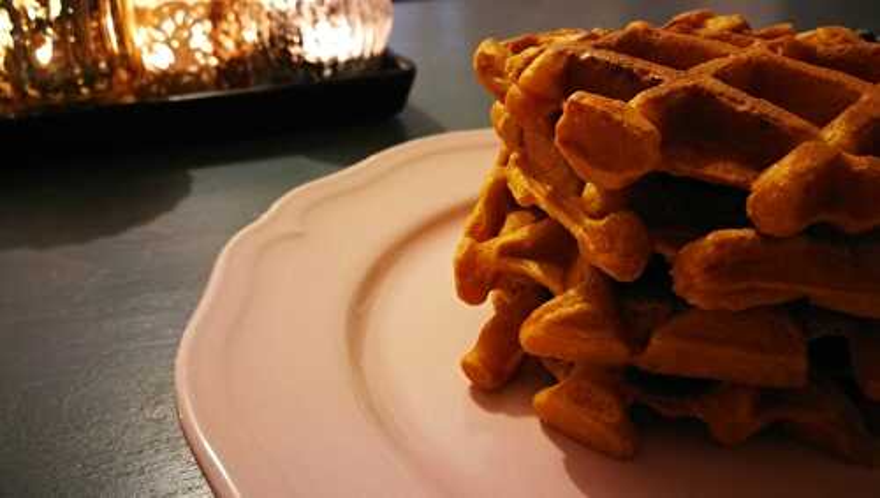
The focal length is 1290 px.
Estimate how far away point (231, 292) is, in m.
0.350
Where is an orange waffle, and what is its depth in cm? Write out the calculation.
Location: (710, 403)
Endpoints: (534, 400), (861, 421)
Span in the image = sqrt((861 - 534)^2 + (421 - 400)^2) = 328 px
Physical span ≈ 7.5 cm
Distance = focal length * physical span / span in the image = 1290 * 7.5 / 328 = 29.5 cm
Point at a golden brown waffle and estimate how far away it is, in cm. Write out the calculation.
Location: (667, 333)
Endpoints: (530, 315), (805, 354)
Span in the image = sqrt((805 - 530)^2 + (354 - 315)^2) = 278 px
Physical span ≈ 6.3 cm
Distance = focal length * physical span / span in the image = 1290 * 6.3 / 278 = 29.2 cm
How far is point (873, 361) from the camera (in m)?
0.290
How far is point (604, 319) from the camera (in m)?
0.292
